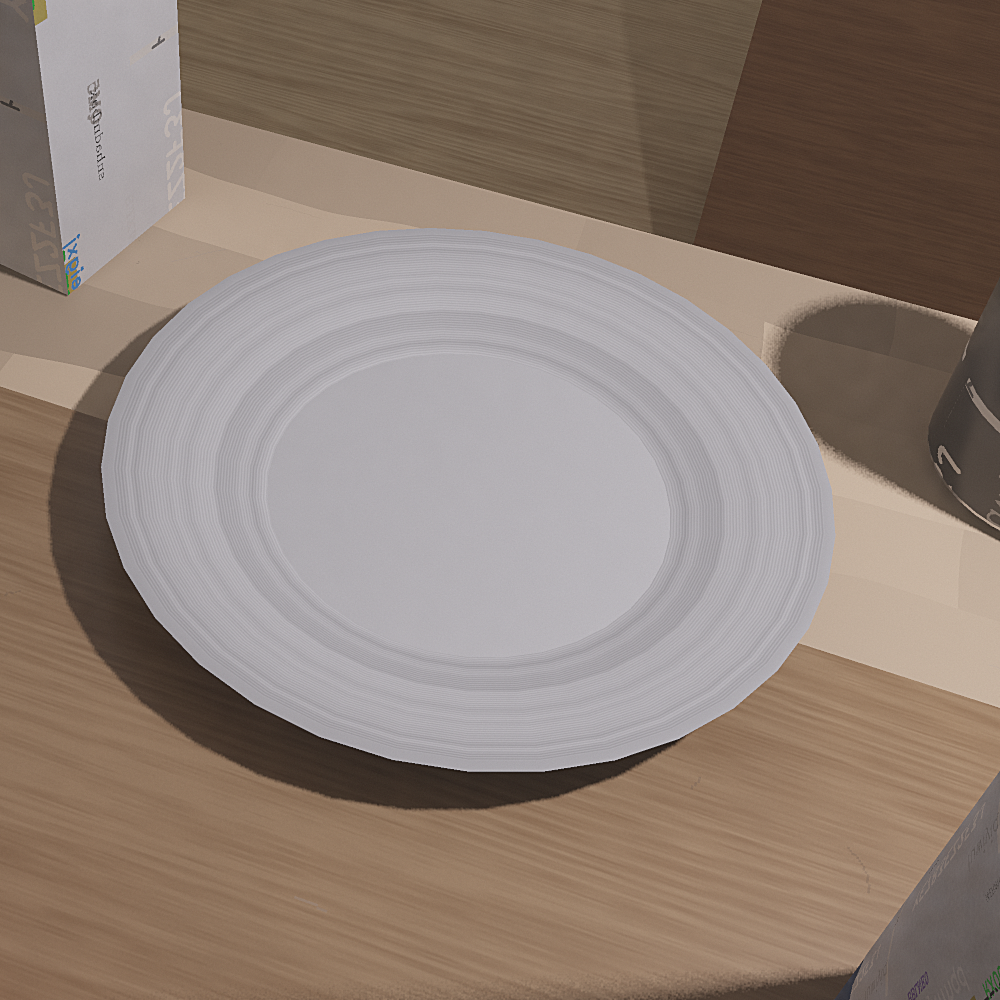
Operator: is the plate near (468, 500) nearer to camera compared to the surface at (471, 171)
Reply YES or NO.
Robot: YES.
Operator: is the surface at (560, 531) nearer to camera compared to the surface at (958, 139)
Reply YES or NO.
Robot: YES.
Operator: How far into the scene is the surface at (750, 441), counting from the camera? Answer in a sentence.
Robot: Measured from the camera, the surface at (750, 441) is 43.5 cm away.
Operator: The surface at (612, 522) is how far from the camera? Answer in a sentence.
Robot: The distance between the lens and the surface at (612, 522) is 42.0 cm.
Operator: Straight-line distance, the plate near (468, 500) to the surface at (557, 261)? Answer in a sentence.
Robot: The Euclidean distance from the plate near (468, 500) to the surface at (557, 261) measures 10.1 cm.
Operator: Find the distance between the surface at (591, 282) and the surface at (471, 171). Answer in a sentence.
Robot: From the surface at (591, 282) to the surface at (471, 171) it is 146.0 cm.
Operator: What is the distance between the camera and the surface at (557, 261)? Answer in a sentence.
Robot: The surface at (557, 261) lies at roughly 47.5 cm from the camera.
Operator: From the camera, how far is the surface at (591, 282)? Answer in a sentence.
Robot: The depth of the surface at (591, 282) is 47.2 cm.
